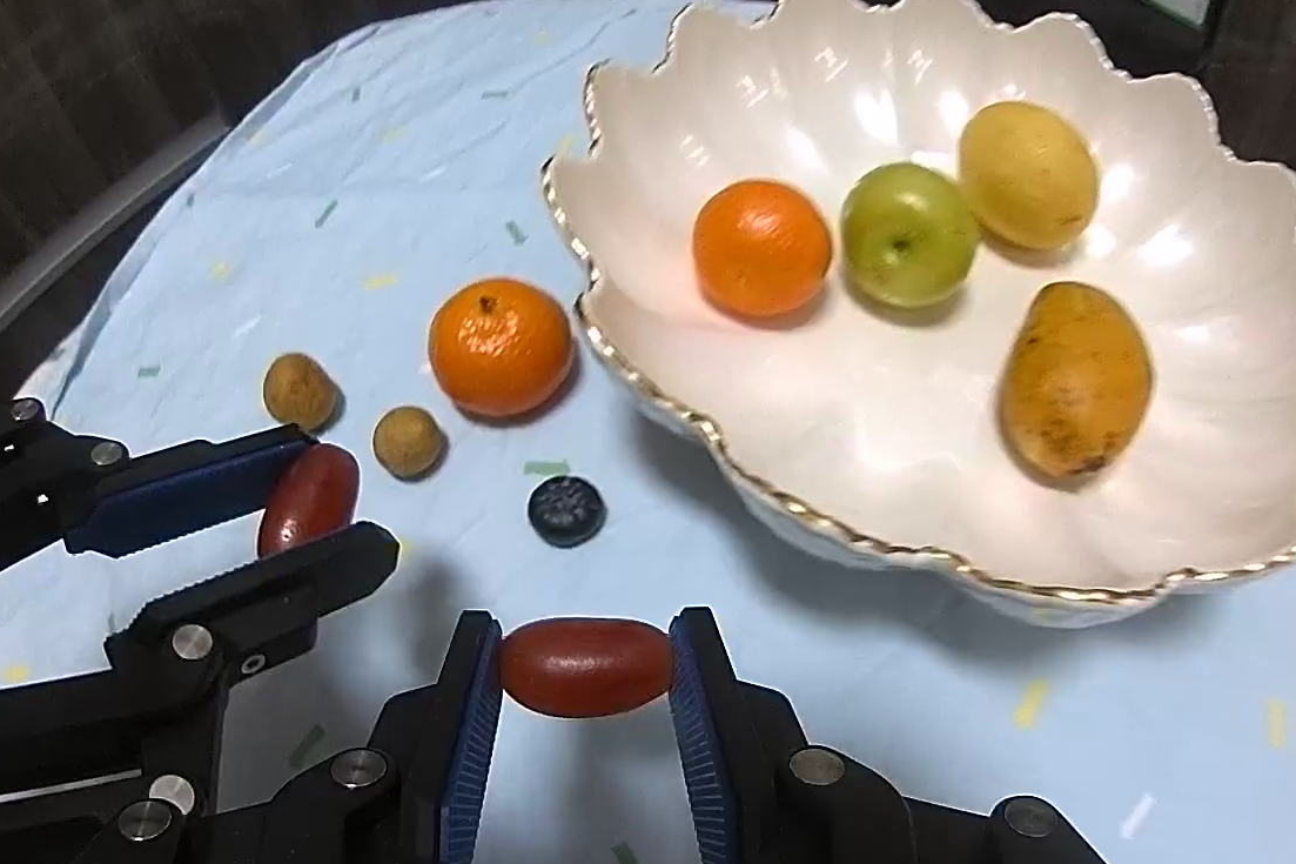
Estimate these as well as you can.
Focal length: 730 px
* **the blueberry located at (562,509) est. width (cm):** 2.2
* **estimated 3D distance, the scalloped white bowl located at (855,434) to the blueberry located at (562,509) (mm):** 90
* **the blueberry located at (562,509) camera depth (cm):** 20.6
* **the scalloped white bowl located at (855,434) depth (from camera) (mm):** 207
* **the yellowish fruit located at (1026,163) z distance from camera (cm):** 20.3
